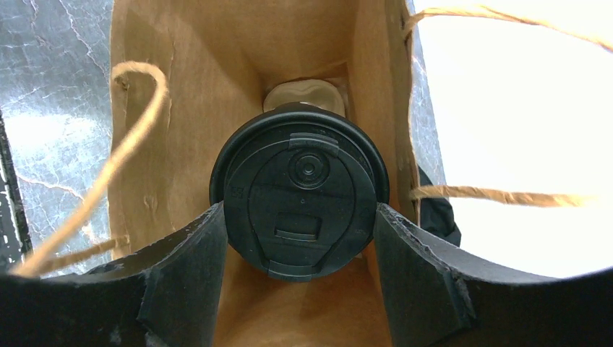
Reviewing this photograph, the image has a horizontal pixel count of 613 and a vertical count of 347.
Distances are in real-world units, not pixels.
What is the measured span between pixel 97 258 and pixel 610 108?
29.37 inches

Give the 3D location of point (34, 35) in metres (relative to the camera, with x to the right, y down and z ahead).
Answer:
(-0.270, -0.139, 0.310)

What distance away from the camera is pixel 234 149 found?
0.450ft

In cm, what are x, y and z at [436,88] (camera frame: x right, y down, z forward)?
(29.4, -19.3, 69.8)

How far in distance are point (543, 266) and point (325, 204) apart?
66.9 cm

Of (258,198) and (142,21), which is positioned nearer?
(258,198)

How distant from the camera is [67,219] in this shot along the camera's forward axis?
12.30 inches

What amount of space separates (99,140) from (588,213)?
0.75 m

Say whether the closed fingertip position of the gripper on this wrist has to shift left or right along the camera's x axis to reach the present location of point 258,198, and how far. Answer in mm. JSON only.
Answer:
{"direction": "left", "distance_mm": 19}

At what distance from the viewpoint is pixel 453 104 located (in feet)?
2.24

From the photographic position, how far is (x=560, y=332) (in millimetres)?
44

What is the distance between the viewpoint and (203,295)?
10.3 cm

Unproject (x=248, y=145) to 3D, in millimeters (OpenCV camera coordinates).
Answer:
(-25, -13, 137)

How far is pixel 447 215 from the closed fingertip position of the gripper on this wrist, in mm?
499

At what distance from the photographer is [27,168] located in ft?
0.98

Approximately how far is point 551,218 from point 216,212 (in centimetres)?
67.5

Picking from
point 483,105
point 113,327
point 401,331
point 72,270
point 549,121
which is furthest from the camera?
point 483,105

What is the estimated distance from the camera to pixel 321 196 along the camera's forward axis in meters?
0.14

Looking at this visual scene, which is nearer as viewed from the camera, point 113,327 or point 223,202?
point 113,327

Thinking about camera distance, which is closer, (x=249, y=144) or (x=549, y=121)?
(x=249, y=144)

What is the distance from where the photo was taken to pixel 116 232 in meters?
0.15

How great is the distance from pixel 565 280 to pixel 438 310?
37mm

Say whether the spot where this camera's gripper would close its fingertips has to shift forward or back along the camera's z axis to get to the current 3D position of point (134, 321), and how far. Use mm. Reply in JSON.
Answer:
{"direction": "back", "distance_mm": 87}

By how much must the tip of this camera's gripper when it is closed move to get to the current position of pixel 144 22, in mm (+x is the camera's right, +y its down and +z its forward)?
(-82, -96, 12)

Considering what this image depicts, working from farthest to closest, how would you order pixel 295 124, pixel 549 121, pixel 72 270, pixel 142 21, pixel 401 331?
pixel 549 121 → pixel 72 270 → pixel 142 21 → pixel 295 124 → pixel 401 331

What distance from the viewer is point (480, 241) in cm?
69.1

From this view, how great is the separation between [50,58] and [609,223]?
2.682 ft
